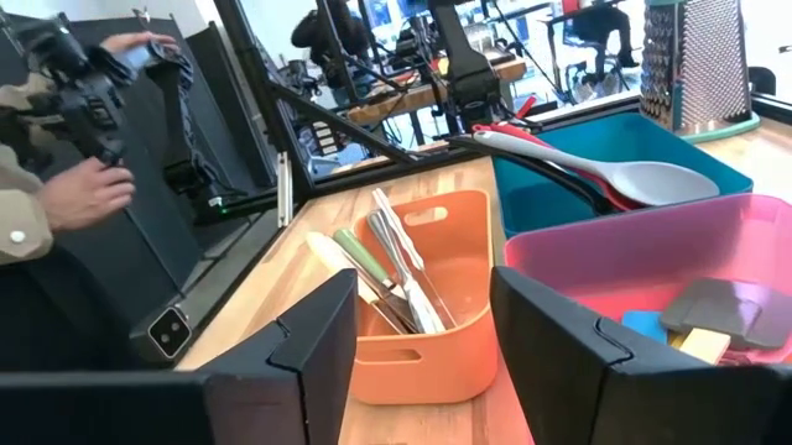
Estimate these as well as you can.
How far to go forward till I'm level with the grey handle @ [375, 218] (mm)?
Roughly 297 mm.
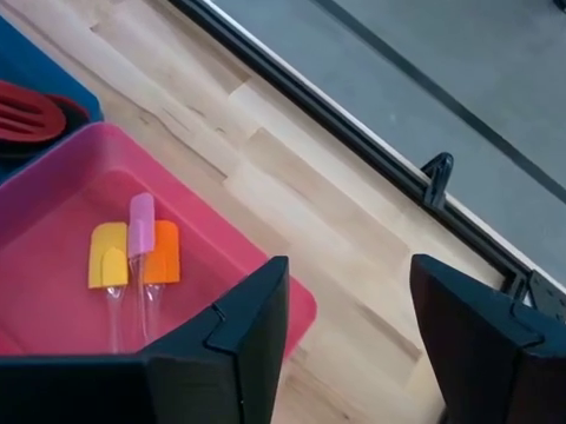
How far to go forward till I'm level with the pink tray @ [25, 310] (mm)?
Roughly 173 mm.
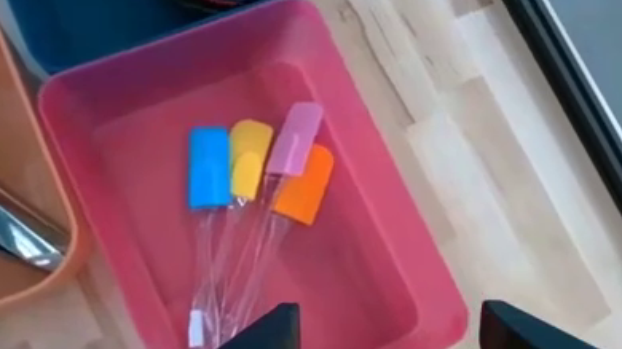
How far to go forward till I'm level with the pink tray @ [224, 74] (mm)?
Roughly 314 mm.
